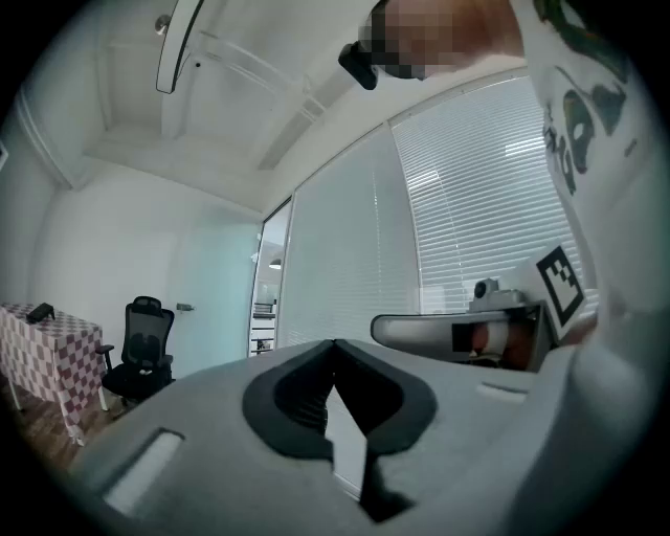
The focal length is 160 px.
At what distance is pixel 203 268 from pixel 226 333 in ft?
2.891

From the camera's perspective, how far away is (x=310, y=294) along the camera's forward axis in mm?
1071

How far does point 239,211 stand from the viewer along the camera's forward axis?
2.137 meters

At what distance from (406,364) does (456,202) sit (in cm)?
74.3

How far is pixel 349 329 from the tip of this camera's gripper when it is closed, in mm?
736

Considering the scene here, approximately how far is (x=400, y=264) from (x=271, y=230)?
2354 mm

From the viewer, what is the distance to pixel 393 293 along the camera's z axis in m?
0.671

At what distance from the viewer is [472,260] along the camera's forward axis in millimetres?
466

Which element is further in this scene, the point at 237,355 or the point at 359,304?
the point at 237,355

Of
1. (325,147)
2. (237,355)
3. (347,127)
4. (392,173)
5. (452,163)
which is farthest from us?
(237,355)

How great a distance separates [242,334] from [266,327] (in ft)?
2.192

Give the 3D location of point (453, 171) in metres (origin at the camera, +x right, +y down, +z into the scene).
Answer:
(0.559, -0.432, 0.560)

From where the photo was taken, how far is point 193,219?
162.8cm

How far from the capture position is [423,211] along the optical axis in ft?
2.106

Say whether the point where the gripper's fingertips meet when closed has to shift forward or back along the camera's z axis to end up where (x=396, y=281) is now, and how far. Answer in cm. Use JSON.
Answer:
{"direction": "forward", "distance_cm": 56.5}

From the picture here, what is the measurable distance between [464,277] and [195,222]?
8.677ft

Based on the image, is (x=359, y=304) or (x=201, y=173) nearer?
(x=359, y=304)

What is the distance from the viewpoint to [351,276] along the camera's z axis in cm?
86.1

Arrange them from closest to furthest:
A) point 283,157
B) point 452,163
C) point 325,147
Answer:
point 452,163, point 325,147, point 283,157

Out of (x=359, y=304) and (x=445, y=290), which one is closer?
(x=445, y=290)

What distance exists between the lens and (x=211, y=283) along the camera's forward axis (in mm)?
1710

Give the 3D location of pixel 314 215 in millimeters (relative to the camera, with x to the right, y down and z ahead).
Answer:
(-156, -415, 1287)

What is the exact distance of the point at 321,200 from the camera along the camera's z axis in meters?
1.267

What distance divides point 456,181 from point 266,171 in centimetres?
311.6

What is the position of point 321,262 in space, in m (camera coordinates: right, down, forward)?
(-0.076, -0.014, 1.067)

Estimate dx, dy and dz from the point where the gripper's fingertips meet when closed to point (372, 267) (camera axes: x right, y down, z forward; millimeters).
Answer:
(190, -37, 672)

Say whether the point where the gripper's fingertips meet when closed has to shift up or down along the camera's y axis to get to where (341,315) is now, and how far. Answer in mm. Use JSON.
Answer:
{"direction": "down", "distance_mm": 230}
